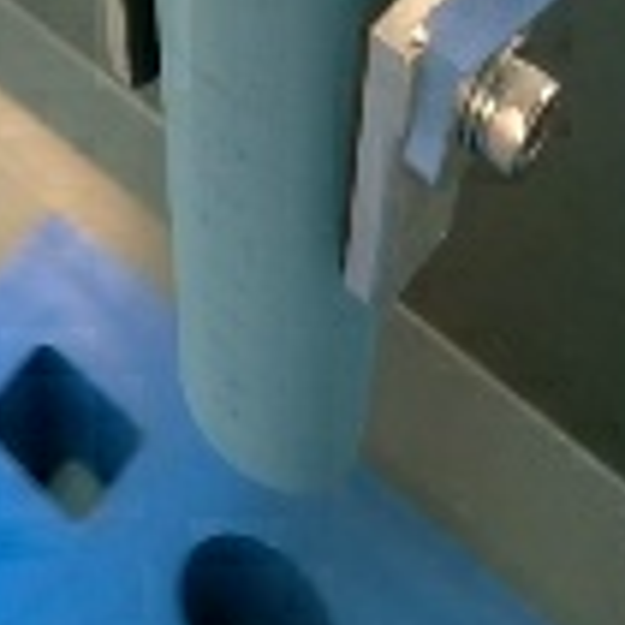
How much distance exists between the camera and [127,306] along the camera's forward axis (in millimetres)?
284

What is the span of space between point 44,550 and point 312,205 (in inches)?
5.69

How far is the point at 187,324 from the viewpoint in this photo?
0.523 ft

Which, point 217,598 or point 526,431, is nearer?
point 217,598

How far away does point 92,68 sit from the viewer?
413 mm

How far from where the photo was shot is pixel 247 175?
130 millimetres

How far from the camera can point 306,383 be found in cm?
15.6

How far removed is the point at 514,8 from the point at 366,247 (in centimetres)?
3.4

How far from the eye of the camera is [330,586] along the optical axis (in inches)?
9.58

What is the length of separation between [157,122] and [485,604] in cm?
22.3

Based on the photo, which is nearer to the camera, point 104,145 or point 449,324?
point 449,324

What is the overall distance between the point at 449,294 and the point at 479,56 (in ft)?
0.777

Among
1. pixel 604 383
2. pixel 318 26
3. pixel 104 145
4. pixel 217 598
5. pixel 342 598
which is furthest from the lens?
pixel 104 145

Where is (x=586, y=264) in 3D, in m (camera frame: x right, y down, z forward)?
(0.087, -0.011, 0.306)

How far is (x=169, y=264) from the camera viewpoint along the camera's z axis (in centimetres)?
36.0

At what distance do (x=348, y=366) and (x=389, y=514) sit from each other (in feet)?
0.337

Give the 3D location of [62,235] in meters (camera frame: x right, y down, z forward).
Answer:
(-0.082, -0.019, 0.296)

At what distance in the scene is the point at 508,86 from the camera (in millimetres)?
108

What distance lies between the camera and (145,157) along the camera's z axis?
1.270ft

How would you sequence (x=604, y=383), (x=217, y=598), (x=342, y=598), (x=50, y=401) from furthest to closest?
1. (x=604, y=383)
2. (x=50, y=401)
3. (x=217, y=598)
4. (x=342, y=598)

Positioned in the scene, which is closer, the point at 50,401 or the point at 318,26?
the point at 318,26

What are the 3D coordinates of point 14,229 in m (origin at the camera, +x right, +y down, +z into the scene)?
(-0.120, -0.025, 0.365)

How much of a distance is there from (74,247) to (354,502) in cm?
11.1
